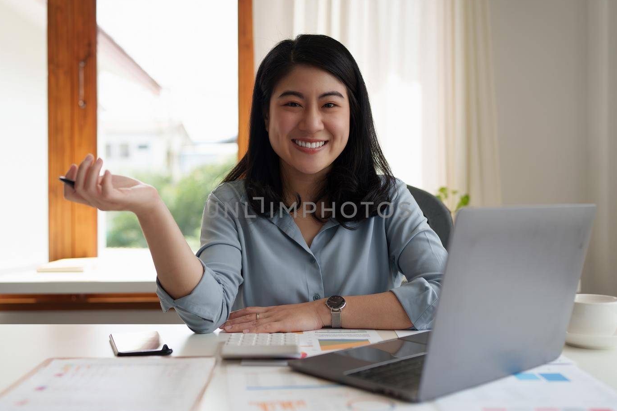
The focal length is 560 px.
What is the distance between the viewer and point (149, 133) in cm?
288

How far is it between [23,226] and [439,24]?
3.01 metres

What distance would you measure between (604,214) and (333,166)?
1.68 metres

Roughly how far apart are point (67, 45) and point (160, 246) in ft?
6.65

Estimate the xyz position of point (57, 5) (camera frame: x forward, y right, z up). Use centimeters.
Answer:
(261, -117, 94)

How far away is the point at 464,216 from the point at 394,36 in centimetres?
218

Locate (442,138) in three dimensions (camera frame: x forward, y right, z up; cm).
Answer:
(264, 63, 31)

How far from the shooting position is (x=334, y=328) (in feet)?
3.50

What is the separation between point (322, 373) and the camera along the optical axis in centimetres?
73

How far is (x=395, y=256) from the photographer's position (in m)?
1.37

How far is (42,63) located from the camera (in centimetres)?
420

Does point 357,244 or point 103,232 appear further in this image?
point 103,232

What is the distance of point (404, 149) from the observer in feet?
8.63

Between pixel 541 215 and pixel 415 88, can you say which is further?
pixel 415 88

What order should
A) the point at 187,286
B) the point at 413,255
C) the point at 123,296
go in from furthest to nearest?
the point at 123,296 → the point at 413,255 → the point at 187,286

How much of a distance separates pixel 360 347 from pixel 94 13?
239cm

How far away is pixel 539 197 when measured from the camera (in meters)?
2.71

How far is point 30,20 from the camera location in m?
3.53

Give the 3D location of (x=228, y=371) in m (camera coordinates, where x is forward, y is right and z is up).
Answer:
(0.79, -0.11, -0.23)

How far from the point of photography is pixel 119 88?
2.79m

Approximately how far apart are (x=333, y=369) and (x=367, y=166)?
80cm

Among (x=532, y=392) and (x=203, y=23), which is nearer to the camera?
(x=532, y=392)

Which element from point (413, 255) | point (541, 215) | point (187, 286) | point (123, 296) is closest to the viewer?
point (541, 215)
